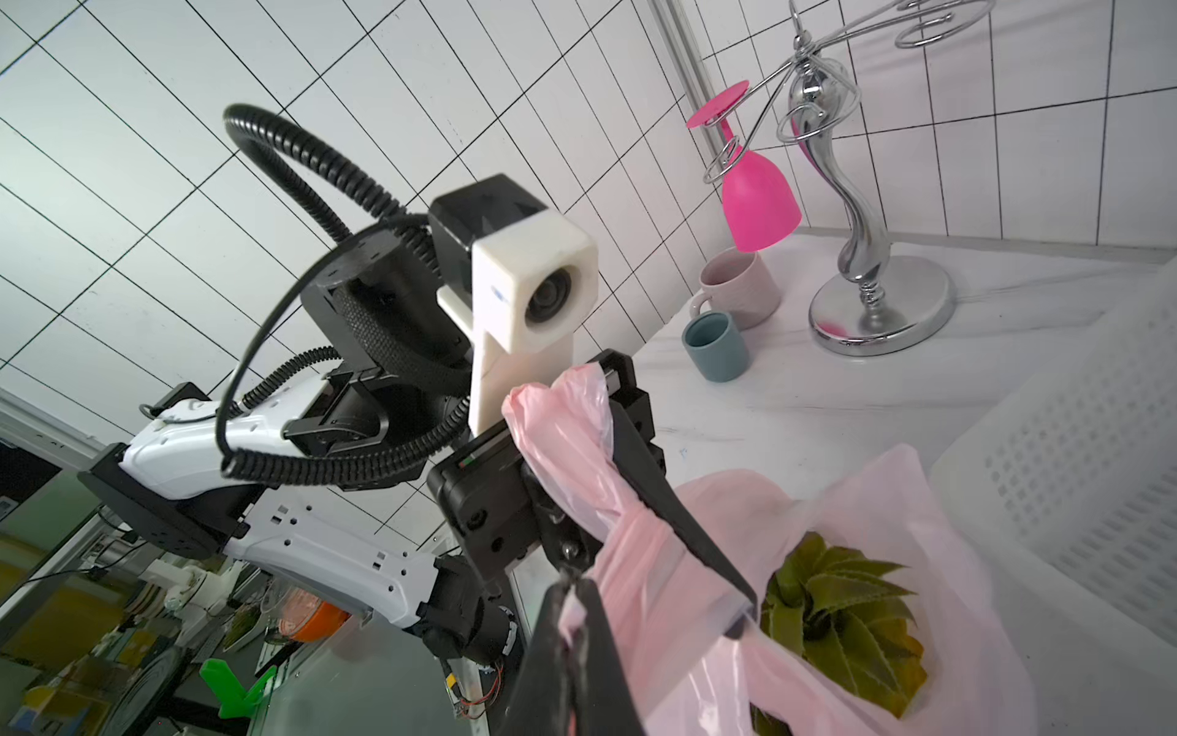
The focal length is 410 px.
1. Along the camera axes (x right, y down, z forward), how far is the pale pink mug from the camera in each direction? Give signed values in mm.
(251, -107, 604)
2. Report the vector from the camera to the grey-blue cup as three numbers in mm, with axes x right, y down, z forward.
(211, -37, 612)
